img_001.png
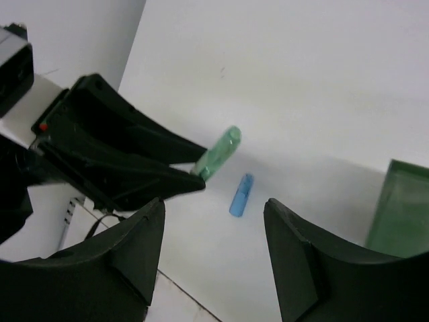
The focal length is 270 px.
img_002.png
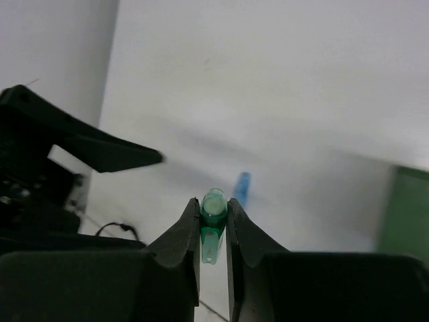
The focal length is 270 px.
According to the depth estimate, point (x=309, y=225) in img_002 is 42 cm from the camera.
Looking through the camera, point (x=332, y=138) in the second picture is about 40 cm away.
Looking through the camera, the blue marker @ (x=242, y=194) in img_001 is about 51 cm away.
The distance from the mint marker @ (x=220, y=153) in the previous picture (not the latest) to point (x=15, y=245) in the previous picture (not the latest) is 89 cm.
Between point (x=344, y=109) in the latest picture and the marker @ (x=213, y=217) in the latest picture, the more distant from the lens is point (x=344, y=109) in the latest picture.
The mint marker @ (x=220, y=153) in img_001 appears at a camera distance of 20 cm.
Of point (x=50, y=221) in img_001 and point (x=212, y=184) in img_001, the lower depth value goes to point (x=212, y=184) in img_001.
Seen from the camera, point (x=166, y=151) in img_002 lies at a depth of 61 cm.
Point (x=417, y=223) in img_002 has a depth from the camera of 22 cm.
